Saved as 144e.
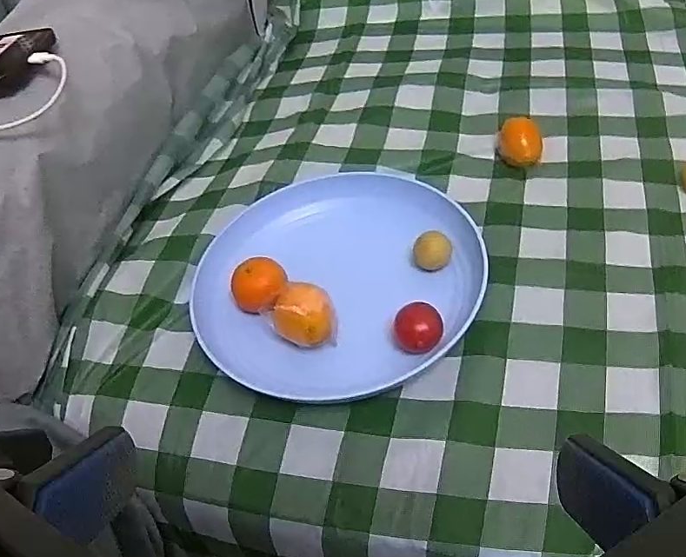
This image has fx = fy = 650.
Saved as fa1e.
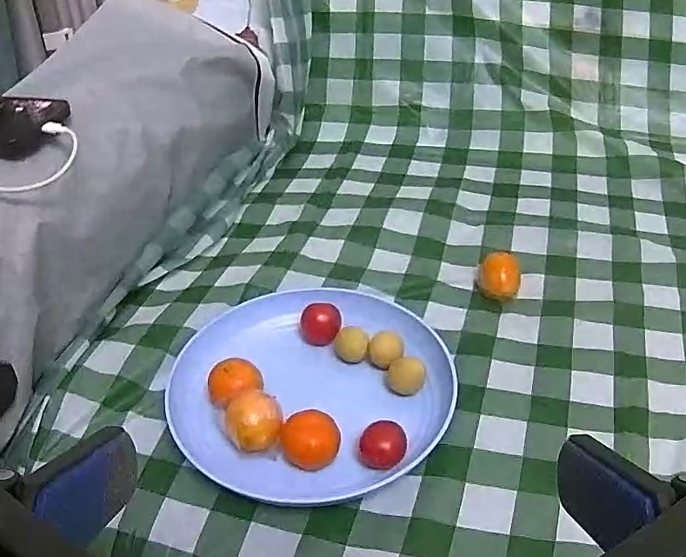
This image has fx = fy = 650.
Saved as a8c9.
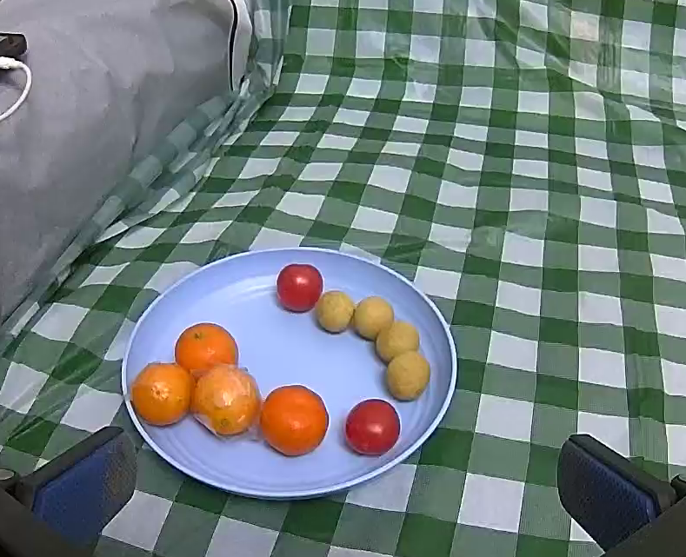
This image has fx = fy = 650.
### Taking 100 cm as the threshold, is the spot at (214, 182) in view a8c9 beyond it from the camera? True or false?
False.

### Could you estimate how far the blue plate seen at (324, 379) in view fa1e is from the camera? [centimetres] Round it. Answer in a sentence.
The blue plate seen at (324, 379) in view fa1e is at a depth of 47 cm.

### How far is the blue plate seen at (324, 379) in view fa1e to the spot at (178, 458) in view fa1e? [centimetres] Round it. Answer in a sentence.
Taking depth into account, the blue plate seen at (324, 379) in view fa1e and the spot at (178, 458) in view fa1e are 12 cm apart.

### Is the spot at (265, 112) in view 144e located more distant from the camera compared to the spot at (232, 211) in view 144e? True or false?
True.

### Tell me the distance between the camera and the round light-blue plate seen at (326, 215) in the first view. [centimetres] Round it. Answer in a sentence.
Relative to the camera, the round light-blue plate seen at (326, 215) in the first view sits at a depth of 49 cm.

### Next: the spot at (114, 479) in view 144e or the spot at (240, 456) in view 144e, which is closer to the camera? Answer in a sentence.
Between the spot at (114, 479) in view 144e and the spot at (240, 456) in view 144e, the one closer to the camera is the spot at (114, 479) in view 144e.

